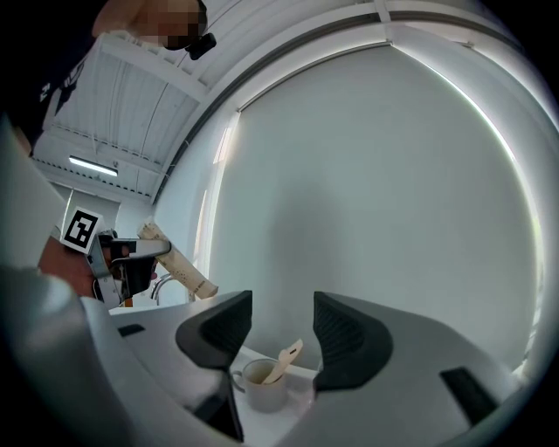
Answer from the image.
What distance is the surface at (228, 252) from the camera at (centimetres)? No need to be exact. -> Looks like 66 cm.
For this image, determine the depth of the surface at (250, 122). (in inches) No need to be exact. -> About 36 in from the camera.
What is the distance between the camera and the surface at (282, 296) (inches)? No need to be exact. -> Its depth is about 18 in.
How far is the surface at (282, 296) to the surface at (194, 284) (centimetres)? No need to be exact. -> I get 33 cm.
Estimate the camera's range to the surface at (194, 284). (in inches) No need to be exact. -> That's 8 in.
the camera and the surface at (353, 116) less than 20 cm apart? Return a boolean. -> false
